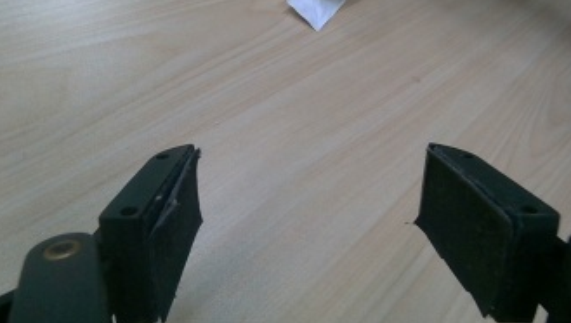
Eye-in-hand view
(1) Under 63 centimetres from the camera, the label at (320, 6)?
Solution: yes
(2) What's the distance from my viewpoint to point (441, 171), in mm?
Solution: 91 millimetres
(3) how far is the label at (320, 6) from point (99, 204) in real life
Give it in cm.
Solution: 19.2 centimetres
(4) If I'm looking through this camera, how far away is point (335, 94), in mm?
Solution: 215 millimetres
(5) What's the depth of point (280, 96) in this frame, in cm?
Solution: 20.2 centimetres
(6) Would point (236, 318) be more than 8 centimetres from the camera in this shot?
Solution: yes
